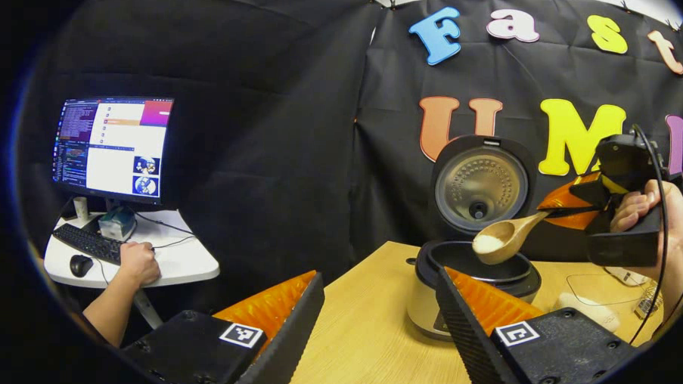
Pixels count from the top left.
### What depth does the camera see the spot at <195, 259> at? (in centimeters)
43 cm

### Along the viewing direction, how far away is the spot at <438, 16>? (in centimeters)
77 cm

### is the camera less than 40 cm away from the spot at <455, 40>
no

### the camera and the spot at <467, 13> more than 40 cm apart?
yes

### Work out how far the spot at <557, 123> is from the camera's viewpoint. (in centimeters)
50 cm

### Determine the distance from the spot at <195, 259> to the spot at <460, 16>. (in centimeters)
139 cm

